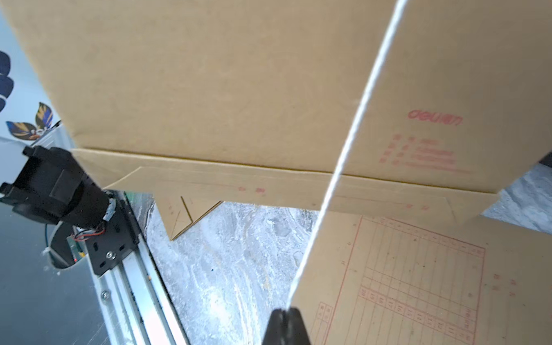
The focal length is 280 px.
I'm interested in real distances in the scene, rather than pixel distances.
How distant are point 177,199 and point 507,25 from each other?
442 millimetres

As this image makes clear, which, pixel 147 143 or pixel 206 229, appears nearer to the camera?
pixel 147 143

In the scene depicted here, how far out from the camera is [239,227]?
40.0 cm

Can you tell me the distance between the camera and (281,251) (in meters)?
0.37

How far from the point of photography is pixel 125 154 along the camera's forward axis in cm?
14.0

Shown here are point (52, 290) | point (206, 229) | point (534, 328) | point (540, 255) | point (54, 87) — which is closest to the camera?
point (54, 87)

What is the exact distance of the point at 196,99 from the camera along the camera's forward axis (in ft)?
0.38

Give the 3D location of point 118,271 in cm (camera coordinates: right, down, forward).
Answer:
(-23.5, 13.9, 42.5)

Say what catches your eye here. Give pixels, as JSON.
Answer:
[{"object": "white string", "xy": [357, 120]}]

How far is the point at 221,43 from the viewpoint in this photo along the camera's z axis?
0.10m

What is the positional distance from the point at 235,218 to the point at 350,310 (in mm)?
193

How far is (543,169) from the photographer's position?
1.045ft

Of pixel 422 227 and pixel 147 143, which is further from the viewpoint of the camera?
pixel 422 227

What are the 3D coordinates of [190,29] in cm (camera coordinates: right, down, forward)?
(-2.9, -4.5, 9.3)

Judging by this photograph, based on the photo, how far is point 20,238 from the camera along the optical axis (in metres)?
0.51

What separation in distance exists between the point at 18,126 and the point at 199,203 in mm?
475

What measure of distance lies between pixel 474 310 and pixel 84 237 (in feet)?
1.80

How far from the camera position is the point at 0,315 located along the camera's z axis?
44.8cm
